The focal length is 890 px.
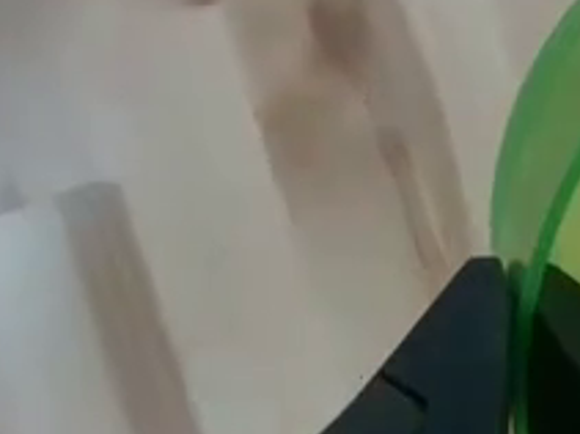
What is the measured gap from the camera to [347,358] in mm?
288

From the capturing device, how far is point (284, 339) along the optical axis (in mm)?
285

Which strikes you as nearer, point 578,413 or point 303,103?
point 578,413

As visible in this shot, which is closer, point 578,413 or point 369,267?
point 578,413

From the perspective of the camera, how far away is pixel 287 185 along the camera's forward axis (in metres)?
0.285

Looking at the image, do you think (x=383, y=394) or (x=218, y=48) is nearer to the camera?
(x=383, y=394)

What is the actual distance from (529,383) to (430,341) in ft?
0.062

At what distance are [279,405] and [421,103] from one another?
106 mm

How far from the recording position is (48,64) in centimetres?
27.7

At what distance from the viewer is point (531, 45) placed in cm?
29.7

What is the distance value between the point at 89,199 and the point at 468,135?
12.0cm

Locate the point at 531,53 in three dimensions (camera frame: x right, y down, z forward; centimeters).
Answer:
(8.3, -5.6, 29.7)

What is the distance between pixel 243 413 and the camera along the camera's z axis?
0.932 ft

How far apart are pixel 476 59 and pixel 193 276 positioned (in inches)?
4.55

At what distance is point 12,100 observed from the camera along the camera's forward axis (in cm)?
27.6

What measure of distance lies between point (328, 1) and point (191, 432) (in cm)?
14.0

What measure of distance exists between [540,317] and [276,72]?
206 millimetres

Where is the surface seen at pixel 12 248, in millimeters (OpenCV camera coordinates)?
(-78, 8, 276)

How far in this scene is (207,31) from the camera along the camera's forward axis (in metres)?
0.283

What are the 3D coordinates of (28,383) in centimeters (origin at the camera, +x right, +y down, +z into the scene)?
(-7.3, 4.7, 27.7)

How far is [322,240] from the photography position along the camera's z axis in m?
0.286
